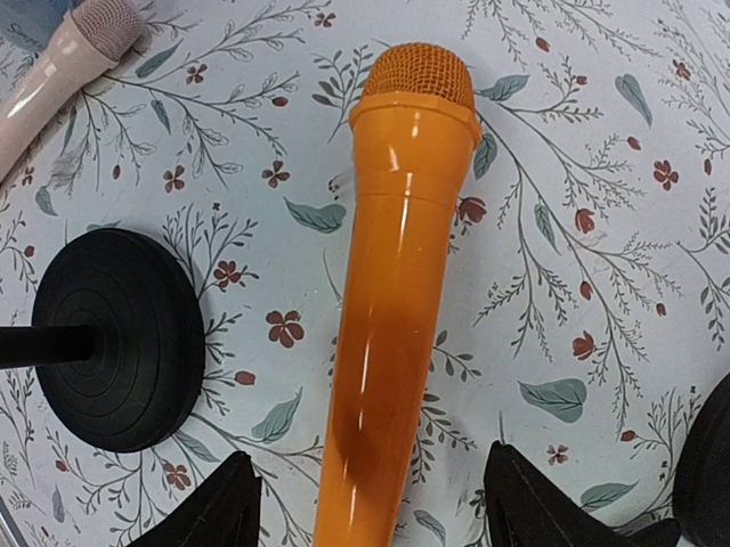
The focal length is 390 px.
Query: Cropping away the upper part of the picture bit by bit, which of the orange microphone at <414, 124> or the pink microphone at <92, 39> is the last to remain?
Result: the orange microphone
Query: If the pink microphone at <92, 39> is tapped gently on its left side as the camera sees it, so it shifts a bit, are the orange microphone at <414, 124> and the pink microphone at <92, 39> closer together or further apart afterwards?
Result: closer together
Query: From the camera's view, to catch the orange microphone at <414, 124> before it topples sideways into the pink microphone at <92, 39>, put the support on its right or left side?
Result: left
